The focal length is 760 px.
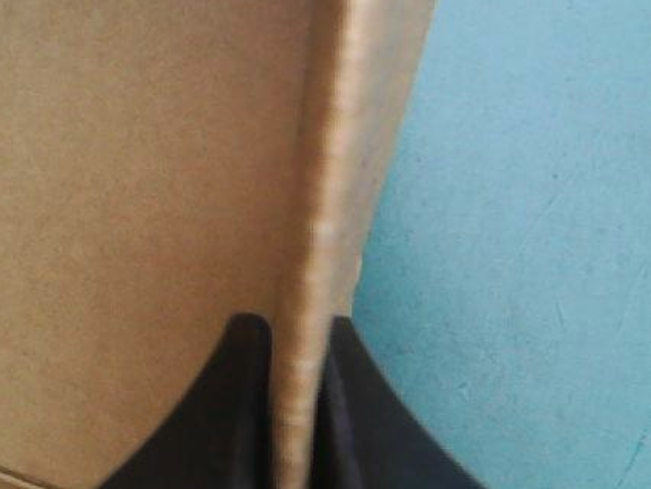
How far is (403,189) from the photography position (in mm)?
308

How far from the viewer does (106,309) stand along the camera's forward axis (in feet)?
0.63

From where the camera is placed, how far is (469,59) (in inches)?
12.11

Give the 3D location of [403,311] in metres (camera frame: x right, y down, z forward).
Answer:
(0.030, 0.026, 0.307)

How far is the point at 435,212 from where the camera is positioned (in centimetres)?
30.7

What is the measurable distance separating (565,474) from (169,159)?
0.21 metres

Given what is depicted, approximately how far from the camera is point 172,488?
2.93 inches

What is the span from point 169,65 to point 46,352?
82mm

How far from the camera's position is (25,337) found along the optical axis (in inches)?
7.69

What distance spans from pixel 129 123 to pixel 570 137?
0.20 metres

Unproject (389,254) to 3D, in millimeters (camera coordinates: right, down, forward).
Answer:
(25, 4, 308)

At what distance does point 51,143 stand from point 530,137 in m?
0.20

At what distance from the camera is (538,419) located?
305 millimetres

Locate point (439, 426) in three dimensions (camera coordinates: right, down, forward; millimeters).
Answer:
(44, 70, 306)

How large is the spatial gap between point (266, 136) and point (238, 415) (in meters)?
0.10

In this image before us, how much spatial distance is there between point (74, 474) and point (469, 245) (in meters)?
0.17

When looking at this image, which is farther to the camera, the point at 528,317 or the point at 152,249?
the point at 528,317

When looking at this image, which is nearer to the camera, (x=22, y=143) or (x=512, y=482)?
(x=22, y=143)

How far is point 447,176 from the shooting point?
1.009ft

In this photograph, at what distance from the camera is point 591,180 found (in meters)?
0.31

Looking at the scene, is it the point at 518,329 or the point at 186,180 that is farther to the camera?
the point at 518,329
